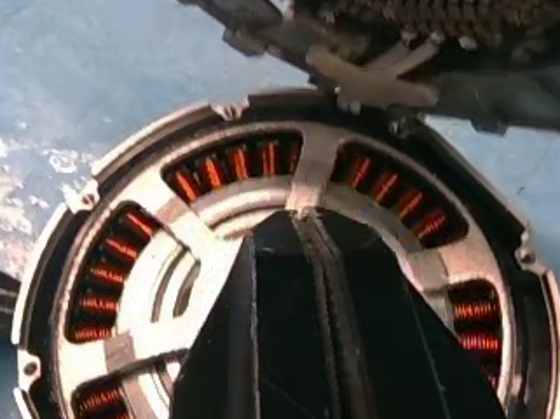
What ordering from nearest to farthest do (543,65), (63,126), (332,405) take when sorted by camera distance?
(332,405) → (543,65) → (63,126)

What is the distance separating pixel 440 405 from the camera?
6.5cm

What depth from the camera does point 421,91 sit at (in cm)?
12.3

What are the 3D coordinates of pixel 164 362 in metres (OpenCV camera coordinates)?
(-0.021, 0.028, 0.127)

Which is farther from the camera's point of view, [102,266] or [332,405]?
[102,266]

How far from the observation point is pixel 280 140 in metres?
0.143

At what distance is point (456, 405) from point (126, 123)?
13.7 centimetres

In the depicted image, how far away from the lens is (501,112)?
12.2 centimetres

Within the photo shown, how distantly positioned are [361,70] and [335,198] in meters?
0.027

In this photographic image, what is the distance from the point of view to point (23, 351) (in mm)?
123

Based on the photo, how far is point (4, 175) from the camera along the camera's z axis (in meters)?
0.179

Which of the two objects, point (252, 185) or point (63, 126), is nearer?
point (252, 185)

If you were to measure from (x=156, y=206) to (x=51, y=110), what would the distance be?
6.8 centimetres

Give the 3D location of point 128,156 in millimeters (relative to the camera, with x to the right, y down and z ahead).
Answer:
(-31, -11, 139)

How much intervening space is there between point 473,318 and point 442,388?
63 millimetres

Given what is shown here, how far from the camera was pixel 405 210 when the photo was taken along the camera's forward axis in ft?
0.445

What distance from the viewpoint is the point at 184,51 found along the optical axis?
193 millimetres

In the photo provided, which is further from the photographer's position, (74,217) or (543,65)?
(74,217)

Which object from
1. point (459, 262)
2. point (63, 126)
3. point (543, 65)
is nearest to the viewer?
point (543, 65)

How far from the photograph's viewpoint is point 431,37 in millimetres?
113

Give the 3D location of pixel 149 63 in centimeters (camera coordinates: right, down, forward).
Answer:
(-3.7, -4.1, 19.2)

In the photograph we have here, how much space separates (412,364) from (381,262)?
1.6 centimetres

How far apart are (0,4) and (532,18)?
0.548 feet
